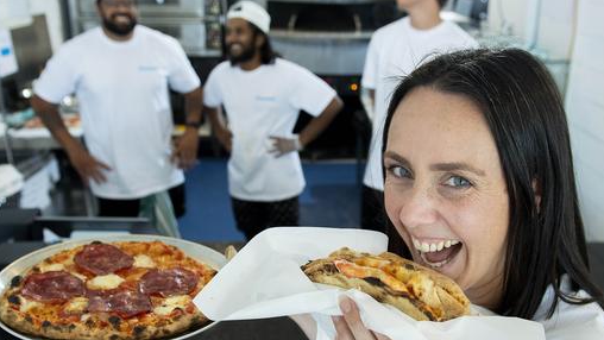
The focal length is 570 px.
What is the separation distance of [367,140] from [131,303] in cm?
340

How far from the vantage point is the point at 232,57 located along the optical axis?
9.83 feet

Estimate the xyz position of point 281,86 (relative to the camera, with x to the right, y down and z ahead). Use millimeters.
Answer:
(-107, -429, 2947)

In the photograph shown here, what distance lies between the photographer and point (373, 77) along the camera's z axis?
3.13 meters

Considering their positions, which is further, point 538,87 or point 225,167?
point 225,167

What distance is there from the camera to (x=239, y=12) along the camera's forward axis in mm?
3018

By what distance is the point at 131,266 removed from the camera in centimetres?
152

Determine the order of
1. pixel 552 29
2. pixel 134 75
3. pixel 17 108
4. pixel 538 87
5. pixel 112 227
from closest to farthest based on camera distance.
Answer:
1. pixel 538 87
2. pixel 112 227
3. pixel 134 75
4. pixel 552 29
5. pixel 17 108

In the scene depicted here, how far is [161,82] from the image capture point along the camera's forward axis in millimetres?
2976

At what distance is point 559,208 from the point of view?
1.00 meters

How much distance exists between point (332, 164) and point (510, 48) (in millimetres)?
4722

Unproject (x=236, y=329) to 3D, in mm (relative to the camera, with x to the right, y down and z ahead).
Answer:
(-169, 410, 1461)

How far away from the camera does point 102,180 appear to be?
9.61 feet

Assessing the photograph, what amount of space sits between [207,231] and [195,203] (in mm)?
569

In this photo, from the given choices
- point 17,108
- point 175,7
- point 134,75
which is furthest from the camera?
point 175,7

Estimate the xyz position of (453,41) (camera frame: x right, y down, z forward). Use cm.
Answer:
(73, -62, 279)

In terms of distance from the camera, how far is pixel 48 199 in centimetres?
423

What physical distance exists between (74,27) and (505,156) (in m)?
5.14

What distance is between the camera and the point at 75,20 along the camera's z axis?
17.2 ft

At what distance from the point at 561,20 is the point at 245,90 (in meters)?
1.81

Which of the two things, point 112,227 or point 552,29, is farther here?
point 552,29

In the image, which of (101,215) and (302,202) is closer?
(101,215)

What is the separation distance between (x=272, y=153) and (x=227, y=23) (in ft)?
2.47
